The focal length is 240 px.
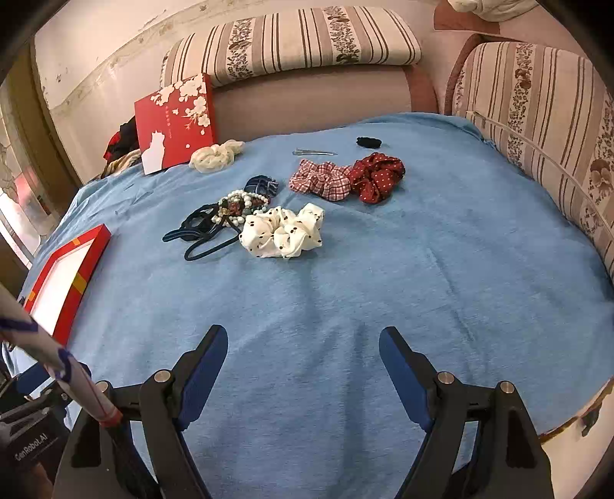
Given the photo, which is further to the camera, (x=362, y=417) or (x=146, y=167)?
(x=146, y=167)

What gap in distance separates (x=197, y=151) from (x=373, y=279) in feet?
1.457

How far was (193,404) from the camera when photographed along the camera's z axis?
0.067 meters

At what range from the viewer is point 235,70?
420mm

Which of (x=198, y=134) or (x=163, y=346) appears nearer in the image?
(x=163, y=346)

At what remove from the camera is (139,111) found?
421mm

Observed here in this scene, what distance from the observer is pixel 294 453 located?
0.123 meters

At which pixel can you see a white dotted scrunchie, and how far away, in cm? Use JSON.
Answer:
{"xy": [284, 230], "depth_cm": 23.1}

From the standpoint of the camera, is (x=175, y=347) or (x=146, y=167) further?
(x=146, y=167)

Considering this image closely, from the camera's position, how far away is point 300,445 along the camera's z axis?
0.415ft

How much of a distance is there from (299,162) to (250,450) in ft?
1.337

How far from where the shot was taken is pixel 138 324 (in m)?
0.209

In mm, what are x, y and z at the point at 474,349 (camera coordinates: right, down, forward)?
(134, 66, 140)

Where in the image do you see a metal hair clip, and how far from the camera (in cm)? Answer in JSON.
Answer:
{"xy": [310, 152], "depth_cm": 41.0}

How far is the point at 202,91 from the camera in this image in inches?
16.47

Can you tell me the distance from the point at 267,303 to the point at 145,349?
137mm

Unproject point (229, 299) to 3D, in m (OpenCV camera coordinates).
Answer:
(-0.072, 0.034, 0.219)

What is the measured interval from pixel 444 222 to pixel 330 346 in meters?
0.193

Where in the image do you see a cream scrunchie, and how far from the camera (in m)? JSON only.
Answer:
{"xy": [215, 156], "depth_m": 0.434}

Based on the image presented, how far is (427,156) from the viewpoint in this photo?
13.77 inches
